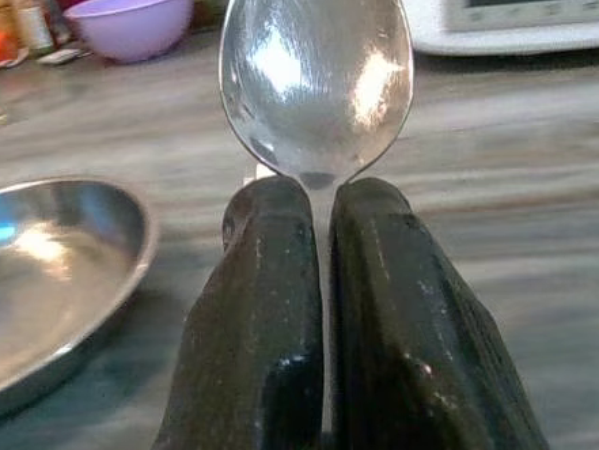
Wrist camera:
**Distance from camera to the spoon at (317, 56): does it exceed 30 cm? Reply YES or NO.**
NO

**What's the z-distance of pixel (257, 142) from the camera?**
Approximately 11.9 cm

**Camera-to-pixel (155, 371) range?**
Approximately 20.5 cm

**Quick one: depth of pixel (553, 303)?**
Approximately 20.9 cm

